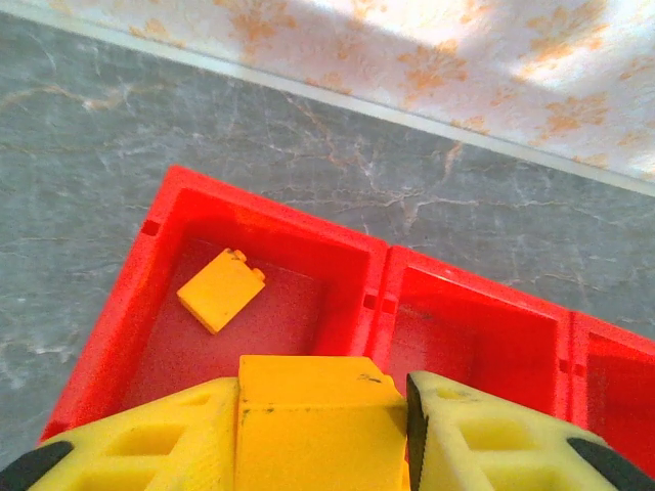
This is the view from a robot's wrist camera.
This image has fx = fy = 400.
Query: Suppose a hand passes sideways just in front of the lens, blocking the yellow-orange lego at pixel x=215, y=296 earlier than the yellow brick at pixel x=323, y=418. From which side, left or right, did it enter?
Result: Left
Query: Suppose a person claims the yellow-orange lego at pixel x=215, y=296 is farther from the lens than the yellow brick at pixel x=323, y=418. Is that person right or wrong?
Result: Right
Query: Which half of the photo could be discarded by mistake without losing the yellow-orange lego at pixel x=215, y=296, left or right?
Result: Right
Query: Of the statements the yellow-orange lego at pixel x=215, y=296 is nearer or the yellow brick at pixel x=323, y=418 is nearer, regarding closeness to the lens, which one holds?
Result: The yellow brick is nearer
